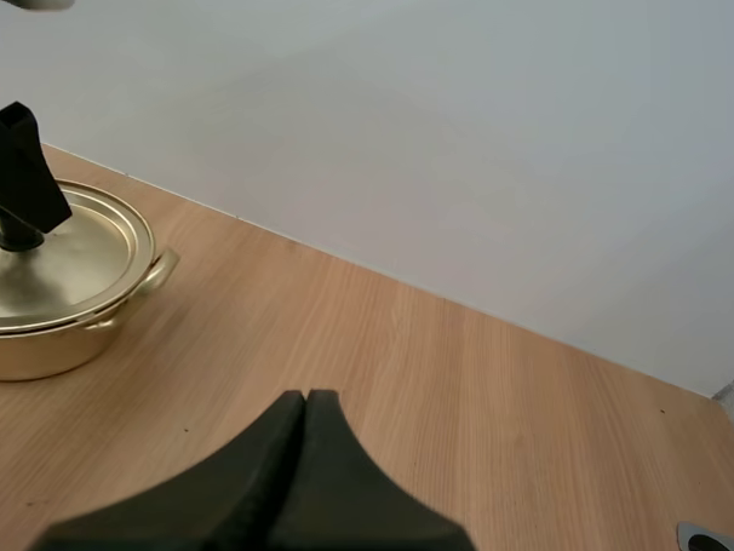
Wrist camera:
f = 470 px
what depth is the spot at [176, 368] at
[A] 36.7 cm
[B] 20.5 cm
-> [A]
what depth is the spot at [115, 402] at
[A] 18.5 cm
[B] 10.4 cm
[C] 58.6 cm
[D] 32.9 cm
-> [D]
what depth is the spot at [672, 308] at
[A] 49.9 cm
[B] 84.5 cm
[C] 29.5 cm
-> [A]
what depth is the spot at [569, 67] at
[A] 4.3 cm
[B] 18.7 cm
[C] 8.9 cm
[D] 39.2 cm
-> [D]
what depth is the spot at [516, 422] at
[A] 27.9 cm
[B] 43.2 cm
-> [B]
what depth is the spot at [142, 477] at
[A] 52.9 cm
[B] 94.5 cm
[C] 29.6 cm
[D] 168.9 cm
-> [C]
